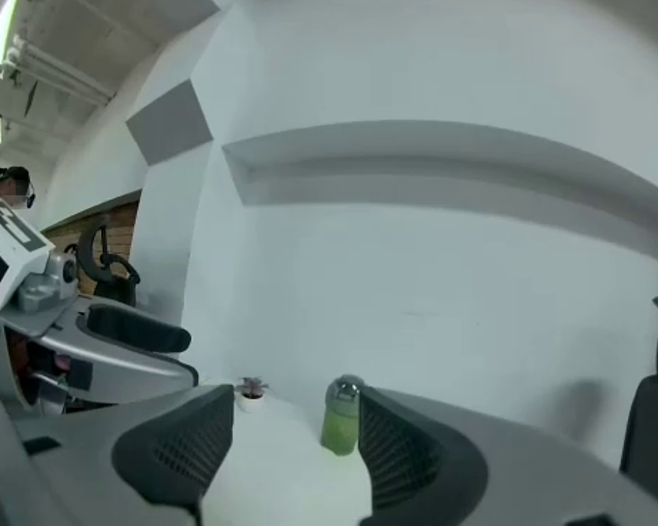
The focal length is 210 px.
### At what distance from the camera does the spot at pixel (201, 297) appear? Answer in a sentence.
The spot at pixel (201, 297) sits about 56.2 cm away.

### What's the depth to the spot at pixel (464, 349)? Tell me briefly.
Depth: 49.4 cm.

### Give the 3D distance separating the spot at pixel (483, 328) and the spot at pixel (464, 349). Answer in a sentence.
It's about 7.3 cm.

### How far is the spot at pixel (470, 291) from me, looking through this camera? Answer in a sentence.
It's 51.3 cm away.

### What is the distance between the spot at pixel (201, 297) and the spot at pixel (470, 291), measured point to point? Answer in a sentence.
They're about 74.1 cm apart.

